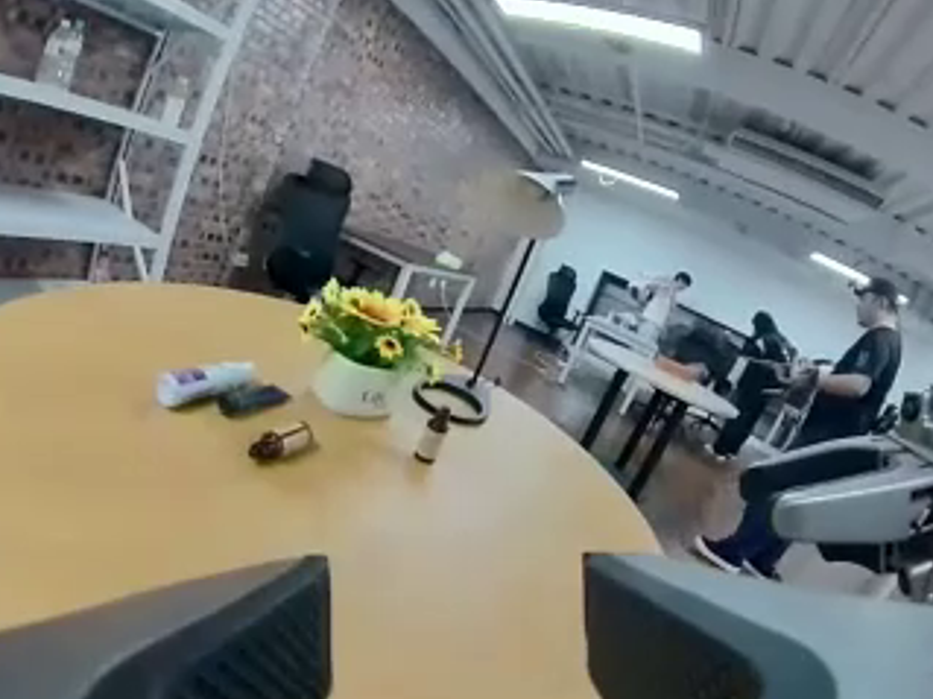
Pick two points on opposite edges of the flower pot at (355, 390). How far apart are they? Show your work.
Real size ≈ 11.7 cm
Edge pixels: (314, 378), (394, 397)
Size in the image = √((394 - 314)² + (397 - 378)²) = 82 px
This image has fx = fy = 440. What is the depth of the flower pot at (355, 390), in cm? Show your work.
Depth = focal length × real size / size in the image = 440 × 11.7 / 82 = 62.8 cm
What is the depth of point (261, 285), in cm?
289.7
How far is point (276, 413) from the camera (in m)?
0.540
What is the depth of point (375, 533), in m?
0.416
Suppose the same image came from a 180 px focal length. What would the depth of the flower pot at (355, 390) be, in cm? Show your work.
Depth = focal length × real size / size in the image = 180 × 11.7 / 82 = 25.7 cm
